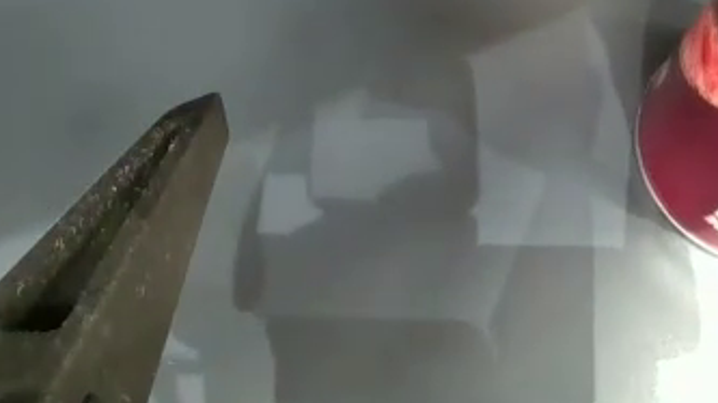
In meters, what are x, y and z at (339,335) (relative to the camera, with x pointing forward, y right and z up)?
(0.183, -0.004, -0.034)

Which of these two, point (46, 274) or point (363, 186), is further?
point (363, 186)

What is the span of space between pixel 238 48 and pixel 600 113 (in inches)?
4.19

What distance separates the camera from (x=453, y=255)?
0.186 meters

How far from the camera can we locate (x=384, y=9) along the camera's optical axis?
20.8cm

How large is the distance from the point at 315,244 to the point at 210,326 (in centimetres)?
3.3

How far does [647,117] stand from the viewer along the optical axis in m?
0.186

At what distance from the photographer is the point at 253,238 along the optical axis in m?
0.190

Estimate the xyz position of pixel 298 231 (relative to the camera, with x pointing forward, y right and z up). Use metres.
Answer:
(0.189, -0.015, -0.008)

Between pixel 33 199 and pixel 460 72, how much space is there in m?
0.124

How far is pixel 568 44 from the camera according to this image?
0.202 metres

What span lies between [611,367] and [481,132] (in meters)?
0.071

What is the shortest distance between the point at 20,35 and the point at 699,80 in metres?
0.189

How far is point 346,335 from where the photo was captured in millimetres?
182

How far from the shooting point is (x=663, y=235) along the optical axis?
0.183 m

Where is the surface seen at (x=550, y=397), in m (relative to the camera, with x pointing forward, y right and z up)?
(0.173, 0.048, -0.049)

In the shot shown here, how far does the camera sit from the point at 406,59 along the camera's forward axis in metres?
0.202

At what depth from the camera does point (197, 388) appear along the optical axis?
0.181 meters
